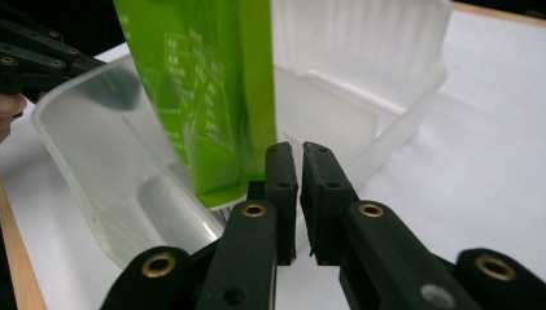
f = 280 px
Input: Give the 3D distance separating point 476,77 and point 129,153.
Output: Roughly 30.8 cm
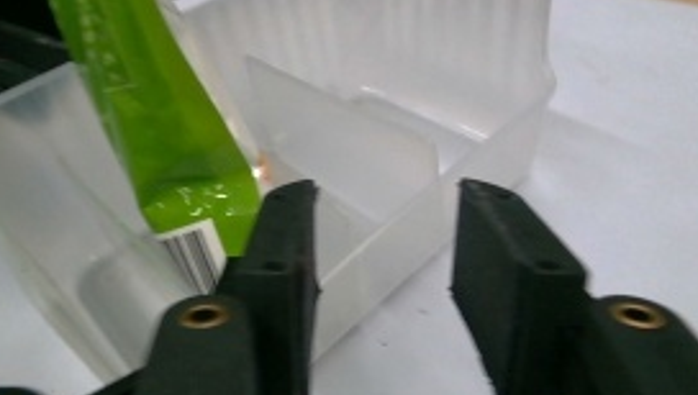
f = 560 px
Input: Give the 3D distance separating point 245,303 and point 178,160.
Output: Roughly 8.2 cm
